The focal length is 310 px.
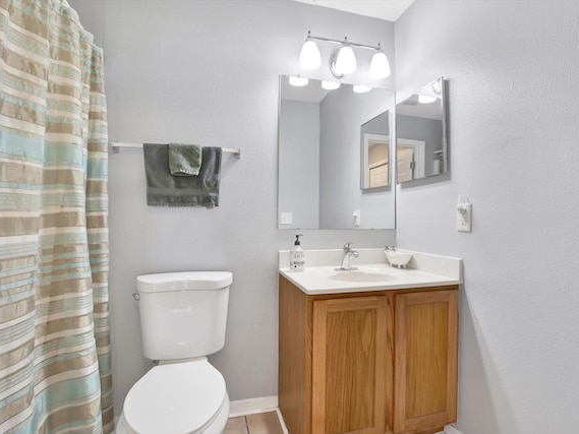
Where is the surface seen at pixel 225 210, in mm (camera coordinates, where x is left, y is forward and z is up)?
(361, 1795, 34)

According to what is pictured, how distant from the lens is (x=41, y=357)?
1.16m

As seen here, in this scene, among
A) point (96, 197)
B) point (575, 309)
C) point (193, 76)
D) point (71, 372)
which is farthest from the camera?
point (193, 76)

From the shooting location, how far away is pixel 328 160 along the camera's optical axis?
6.38 ft

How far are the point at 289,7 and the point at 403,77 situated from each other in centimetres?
82

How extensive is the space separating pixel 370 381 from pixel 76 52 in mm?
1824

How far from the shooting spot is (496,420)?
4.14ft

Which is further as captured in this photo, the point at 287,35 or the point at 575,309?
the point at 287,35

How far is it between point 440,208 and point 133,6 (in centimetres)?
195

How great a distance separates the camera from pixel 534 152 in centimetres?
111

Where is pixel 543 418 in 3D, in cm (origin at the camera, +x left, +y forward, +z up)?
(-91, 107, -72)

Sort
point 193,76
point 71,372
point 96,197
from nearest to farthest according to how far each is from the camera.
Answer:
1. point 71,372
2. point 96,197
3. point 193,76

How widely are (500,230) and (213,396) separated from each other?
1.33 metres

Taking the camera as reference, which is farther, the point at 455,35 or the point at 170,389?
the point at 455,35

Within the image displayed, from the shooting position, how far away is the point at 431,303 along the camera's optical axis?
145cm

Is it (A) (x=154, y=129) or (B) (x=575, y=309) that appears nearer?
(B) (x=575, y=309)

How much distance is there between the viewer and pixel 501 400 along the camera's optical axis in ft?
4.07

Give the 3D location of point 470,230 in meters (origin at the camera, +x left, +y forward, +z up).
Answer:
(-0.84, 1.41, -0.06)

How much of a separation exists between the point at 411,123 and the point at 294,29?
0.91 m

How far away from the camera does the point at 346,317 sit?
1339 mm

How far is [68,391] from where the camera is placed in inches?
47.4

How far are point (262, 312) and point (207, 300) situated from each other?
0.39 metres

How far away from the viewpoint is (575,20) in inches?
38.8
